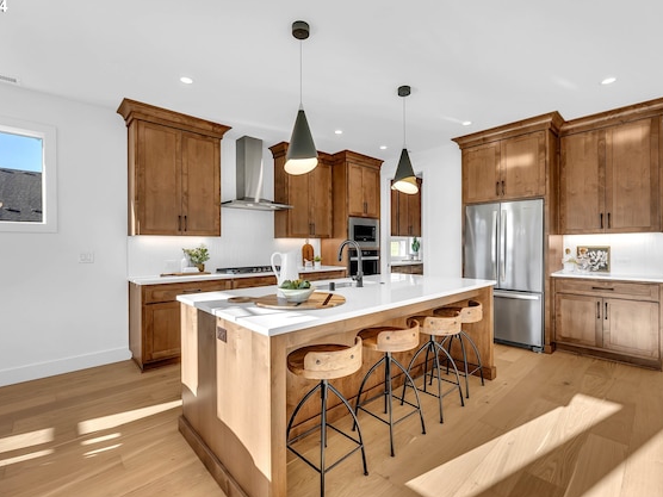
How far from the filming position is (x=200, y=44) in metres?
2.46

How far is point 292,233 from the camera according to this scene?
16.2 feet

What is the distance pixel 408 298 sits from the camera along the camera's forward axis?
2147 mm

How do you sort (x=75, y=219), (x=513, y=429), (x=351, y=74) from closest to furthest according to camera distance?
(x=513, y=429) → (x=351, y=74) → (x=75, y=219)

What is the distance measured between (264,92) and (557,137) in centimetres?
343

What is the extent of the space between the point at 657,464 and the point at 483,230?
112 inches

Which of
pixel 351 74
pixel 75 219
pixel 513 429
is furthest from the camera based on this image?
pixel 75 219

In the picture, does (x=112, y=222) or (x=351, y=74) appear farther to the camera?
(x=112, y=222)

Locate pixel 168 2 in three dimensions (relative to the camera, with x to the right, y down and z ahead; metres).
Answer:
(-0.96, -1.45, 2.04)

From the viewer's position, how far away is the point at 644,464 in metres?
1.88

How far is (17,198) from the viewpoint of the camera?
127 inches

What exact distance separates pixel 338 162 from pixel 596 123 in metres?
3.28

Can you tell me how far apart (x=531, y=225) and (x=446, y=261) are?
1.35 metres

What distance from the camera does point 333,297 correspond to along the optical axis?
6.99 ft

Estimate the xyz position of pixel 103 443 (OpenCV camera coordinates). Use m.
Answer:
(-1.43, 1.23, 2.15)

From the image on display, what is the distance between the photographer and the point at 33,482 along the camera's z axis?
1.81m

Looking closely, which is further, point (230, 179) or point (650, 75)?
point (230, 179)

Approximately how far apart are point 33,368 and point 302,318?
317cm

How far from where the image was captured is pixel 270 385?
4.80 ft

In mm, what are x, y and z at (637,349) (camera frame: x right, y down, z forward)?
(3049, 1010, 3373)

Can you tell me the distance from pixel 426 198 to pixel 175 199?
3477 millimetres

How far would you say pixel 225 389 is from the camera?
1759 mm

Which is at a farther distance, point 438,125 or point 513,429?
point 438,125
